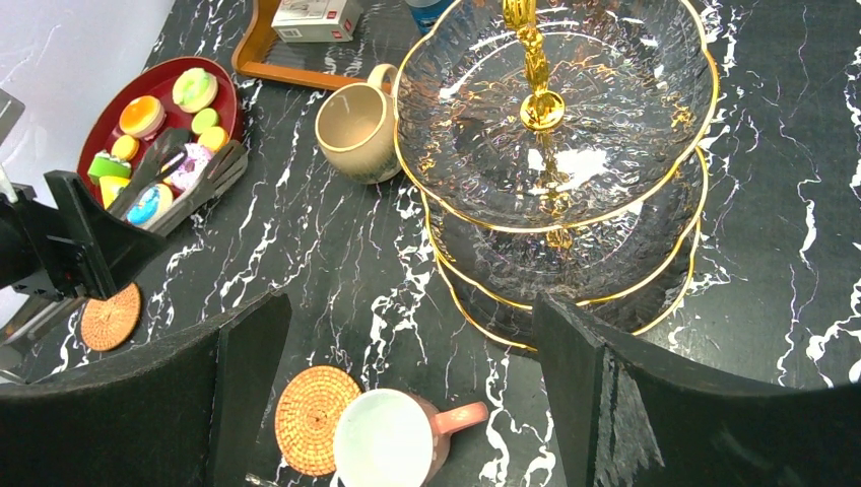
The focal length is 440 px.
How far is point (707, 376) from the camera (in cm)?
7.5
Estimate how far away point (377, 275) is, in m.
0.493
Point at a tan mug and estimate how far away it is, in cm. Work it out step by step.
Pixel: (353, 126)
Edge pixels: (355, 83), (359, 181)
Size in pixels = √((359 - 355)² + (181 - 83)²) = 98 px
Real size ≈ 10.5 cm
Depth = focal length · real size / size in pixels = 440 · 10.5 / 98 = 47.1 cm
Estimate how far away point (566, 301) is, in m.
0.131
